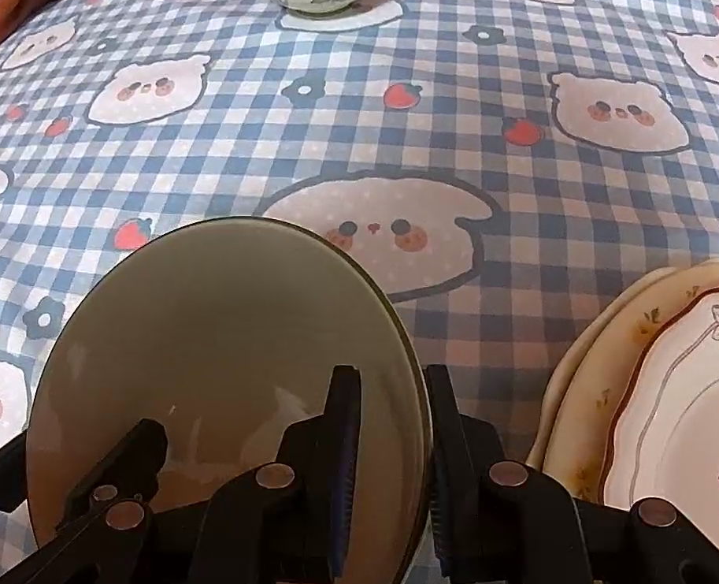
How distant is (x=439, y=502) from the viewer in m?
0.08

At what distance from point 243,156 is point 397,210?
9.9 cm

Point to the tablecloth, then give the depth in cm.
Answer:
(547, 224), 23.3 cm

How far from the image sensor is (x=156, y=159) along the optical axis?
0.910 ft

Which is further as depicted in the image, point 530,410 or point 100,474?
point 530,410

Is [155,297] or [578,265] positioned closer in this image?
[155,297]

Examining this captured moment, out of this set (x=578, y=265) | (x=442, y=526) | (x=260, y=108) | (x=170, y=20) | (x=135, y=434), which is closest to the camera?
(x=442, y=526)

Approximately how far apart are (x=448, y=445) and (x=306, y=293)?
61 millimetres

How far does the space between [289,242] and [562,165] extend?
19.0 cm

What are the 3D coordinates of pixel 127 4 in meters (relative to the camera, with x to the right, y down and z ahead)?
(-0.246, -0.290, 0.395)

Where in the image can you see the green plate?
[225, 390]

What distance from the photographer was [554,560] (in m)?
0.06

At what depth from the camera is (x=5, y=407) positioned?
0.680ft

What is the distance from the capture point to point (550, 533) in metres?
0.06

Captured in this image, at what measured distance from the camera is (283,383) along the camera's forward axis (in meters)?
0.15

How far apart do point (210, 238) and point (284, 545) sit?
9.4cm

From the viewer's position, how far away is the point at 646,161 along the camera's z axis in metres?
0.25

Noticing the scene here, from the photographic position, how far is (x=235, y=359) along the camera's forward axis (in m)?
0.15

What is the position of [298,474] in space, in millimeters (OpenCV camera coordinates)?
(-11, 31, 78)
